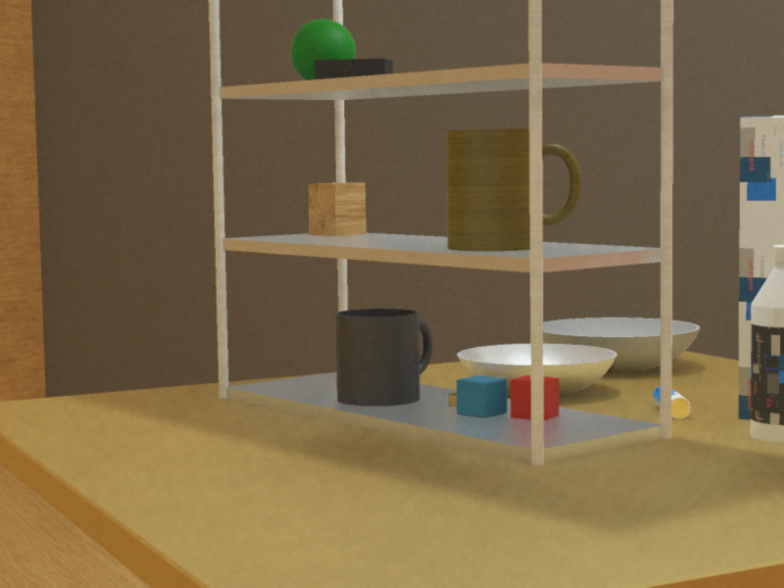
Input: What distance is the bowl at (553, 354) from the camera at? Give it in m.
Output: 1.63 m
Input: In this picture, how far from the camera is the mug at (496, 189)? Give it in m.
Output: 1.28 m
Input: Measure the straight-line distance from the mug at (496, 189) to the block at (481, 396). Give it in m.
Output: 0.20 m
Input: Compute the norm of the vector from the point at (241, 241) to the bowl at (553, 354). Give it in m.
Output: 0.37 m
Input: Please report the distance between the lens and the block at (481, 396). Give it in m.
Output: 1.35 m
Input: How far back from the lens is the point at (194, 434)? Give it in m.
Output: 1.36 m
